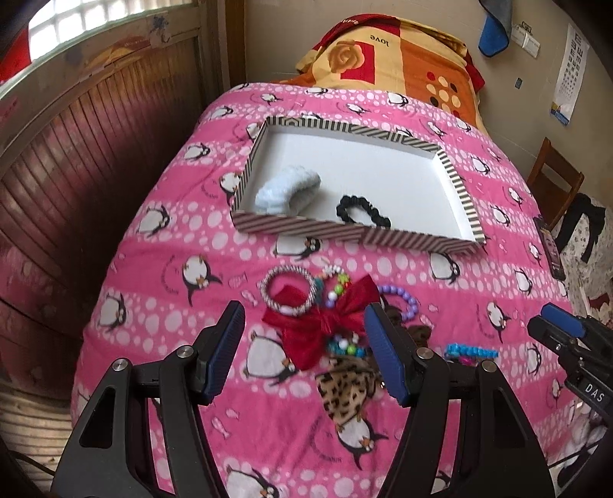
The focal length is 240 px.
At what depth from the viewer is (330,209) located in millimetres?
297

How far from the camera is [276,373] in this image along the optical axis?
19.4cm

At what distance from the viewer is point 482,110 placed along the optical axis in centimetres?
58.4

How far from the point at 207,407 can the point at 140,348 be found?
93 millimetres

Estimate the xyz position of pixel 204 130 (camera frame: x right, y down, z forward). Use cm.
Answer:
(-18.3, -22.2, 37.0)

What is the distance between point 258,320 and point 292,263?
72 millimetres

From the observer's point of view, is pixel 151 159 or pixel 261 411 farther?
pixel 151 159

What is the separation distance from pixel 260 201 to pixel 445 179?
1.057 feet

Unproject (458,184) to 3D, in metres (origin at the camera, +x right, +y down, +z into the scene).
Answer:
(0.256, -0.109, 0.317)

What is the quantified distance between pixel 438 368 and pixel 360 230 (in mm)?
197

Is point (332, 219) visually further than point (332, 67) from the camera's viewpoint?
No

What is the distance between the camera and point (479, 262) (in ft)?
0.91

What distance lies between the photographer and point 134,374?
0.06 m

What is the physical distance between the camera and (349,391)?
168 millimetres

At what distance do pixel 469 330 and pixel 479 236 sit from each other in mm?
130

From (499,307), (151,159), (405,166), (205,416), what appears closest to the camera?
(205,416)

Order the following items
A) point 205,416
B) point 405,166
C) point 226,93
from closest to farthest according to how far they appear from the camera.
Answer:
point 205,416
point 405,166
point 226,93

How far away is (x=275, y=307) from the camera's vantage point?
0.21 m

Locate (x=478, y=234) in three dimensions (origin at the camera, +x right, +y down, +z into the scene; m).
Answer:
(0.244, -0.023, 0.263)

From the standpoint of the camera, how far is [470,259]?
0.914ft

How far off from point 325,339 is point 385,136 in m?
0.36

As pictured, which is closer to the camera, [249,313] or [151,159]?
[249,313]

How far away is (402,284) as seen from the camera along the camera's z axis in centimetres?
25.2
